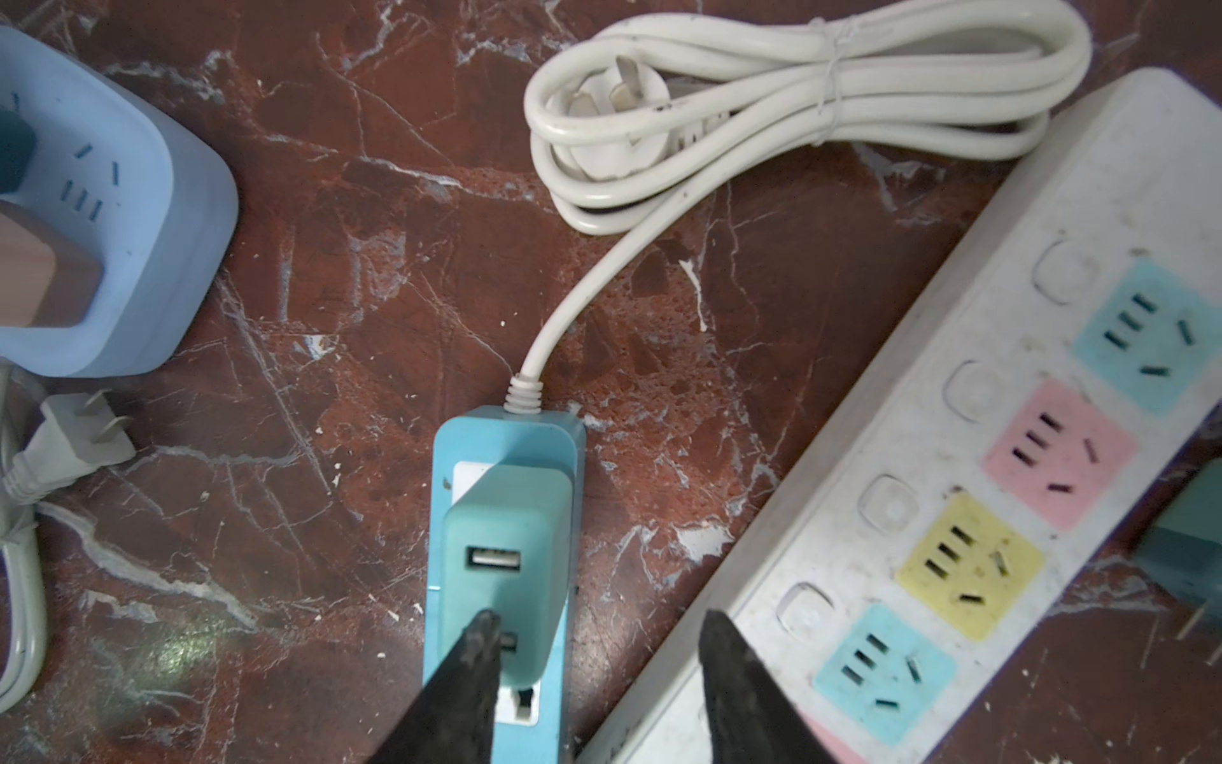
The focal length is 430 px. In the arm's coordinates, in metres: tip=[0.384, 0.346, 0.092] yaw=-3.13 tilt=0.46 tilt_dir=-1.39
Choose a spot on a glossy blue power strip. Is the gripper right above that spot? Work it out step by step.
Glossy blue power strip: pixel (485, 436)
Spot straight below the gripper: (606, 515)
Gap right in the image ≈ -0.039 m
Gap up in the image ≈ 0.033 m
Image right, in the arm's axes = (cos(yaw), sin(yaw)) = (cos(-3.13), sin(-3.13)) = (-1.000, -0.012)
Image up, in the arm's axes = (-sin(yaw), cos(yaw)) = (0.012, -1.000)
Move = gap right · image right + gap up · image up = -0.039 · (-1.000, -0.012) + 0.033 · (0.012, -1.000) = (0.039, -0.033) m
Goal = tip + move = (0.384, 0.346) + (0.039, -0.033) = (0.423, 0.313) m
Length of the move = √(0.039² + (-0.033)²) = 0.051 m
Lined up (within 0.02 m)? 0.051 ≥ 0.02, so no
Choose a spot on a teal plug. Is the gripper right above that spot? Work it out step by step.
Teal plug: pixel (506, 529)
Spot straight below the gripper: (606, 515)
Gap right in the image ≈ -0.019 m
Gap up in the image ≈ 0.020 m, ignoring height (the point only appears below the landing spot because of the viewpoint)
Image right, in the arm's axes = (cos(yaw), sin(yaw)) = (cos(-3.13), sin(-3.13)) = (-1.000, -0.012)
Image up, in the arm's axes = (-sin(yaw), cos(yaw)) = (0.012, -1.000)
Move = gap right · image right + gap up · image up = -0.019 · (-1.000, -0.012) + 0.020 · (0.012, -1.000) = (0.019, -0.020) m
Goal = tip + move = (0.384, 0.346) + (0.019, -0.020) = (0.403, 0.326) m
Length of the move = √(0.019² + (-0.020)²) = 0.028 m
Lined up (within 0.02 m)? 0.028 ≥ 0.02, so no
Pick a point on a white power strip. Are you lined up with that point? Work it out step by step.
White power strip: pixel (1028, 399)
Spot straight below the gripper: (606, 515)
Gap right in the image ≈ 0.132 m
Gap up in the image ≈ 0.045 m
Image right, in the arm's axes = (cos(yaw), sin(yaw)) = (cos(-3.13), sin(-3.13)) = (-1.000, -0.012)
Image up, in the arm's axes = (-sin(yaw), cos(yaw)) = (0.012, -1.000)
Move = gap right · image right + gap up · image up = 0.132 · (-1.000, -0.012) + 0.045 · (0.012, -1.000) = (-0.131, -0.047) m
Goal = tip + move = (0.384, 0.346) + (-0.131, -0.047) = (0.253, 0.299) m
Length of the move = √((-0.131)² + (-0.047)²) = 0.139 m
Lined up (within 0.02 m)? 0.139 ≥ 0.02, so no
